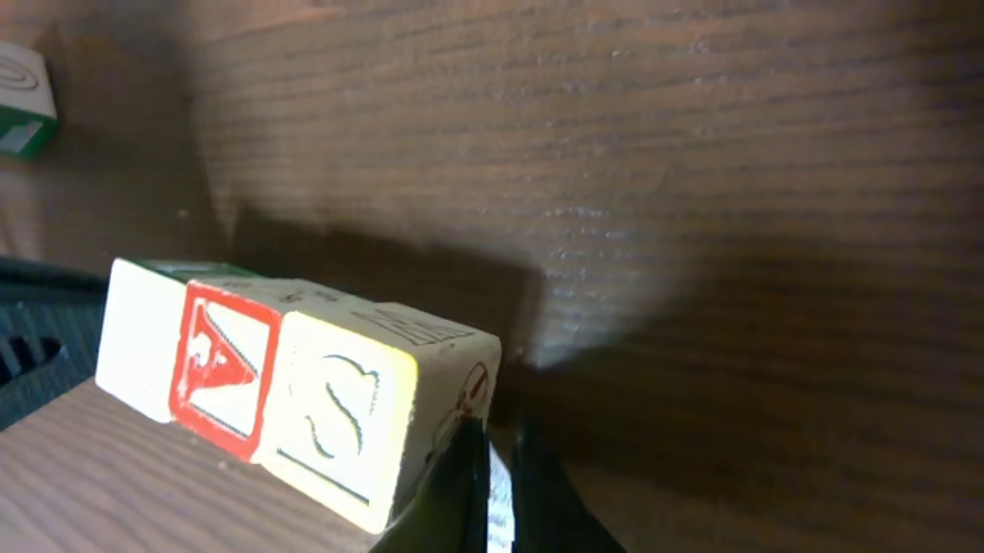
gap between jaw tips and the block at x=28, y=117?
A) 36 centimeters
B) 12 centimeters
C) 21 centimeters
Answer:
C) 21 centimeters
